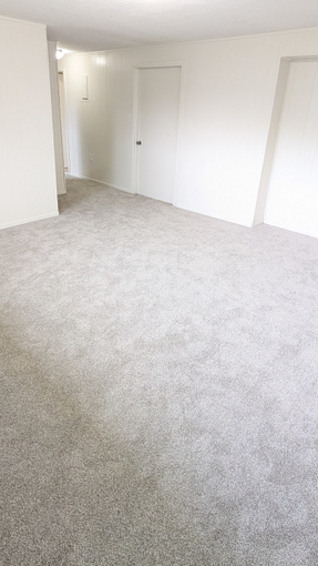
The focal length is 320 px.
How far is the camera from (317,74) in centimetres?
323

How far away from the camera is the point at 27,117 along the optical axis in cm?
344

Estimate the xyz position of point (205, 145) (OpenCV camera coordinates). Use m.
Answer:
(0.63, -1.87, 4.13)

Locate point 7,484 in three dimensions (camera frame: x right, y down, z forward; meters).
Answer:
(-0.62, 0.79, 1.46)

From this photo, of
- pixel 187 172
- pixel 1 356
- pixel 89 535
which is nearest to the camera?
pixel 89 535

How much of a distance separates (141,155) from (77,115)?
1804 mm

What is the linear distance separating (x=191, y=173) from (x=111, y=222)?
1.37 m

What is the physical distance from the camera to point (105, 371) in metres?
2.01

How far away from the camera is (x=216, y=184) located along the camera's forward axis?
4235 millimetres

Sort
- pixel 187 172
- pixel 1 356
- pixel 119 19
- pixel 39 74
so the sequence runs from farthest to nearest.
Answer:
pixel 187 172 > pixel 39 74 > pixel 119 19 > pixel 1 356

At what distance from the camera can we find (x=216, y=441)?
1.69 meters

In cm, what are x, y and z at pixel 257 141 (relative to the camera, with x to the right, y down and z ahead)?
(118, -170, 364)

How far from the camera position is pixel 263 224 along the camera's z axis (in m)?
4.30

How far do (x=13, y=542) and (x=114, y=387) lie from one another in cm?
74

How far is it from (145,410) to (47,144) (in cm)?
334

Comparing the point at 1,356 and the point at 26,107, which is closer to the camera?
the point at 1,356

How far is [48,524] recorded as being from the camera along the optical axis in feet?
4.44

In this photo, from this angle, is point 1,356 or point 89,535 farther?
point 1,356

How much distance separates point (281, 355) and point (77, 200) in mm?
3830

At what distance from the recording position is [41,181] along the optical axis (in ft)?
12.8

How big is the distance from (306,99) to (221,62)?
3.62 ft

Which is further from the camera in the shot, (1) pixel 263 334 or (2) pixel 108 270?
(2) pixel 108 270

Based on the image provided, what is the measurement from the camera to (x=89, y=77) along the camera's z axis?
5.09m
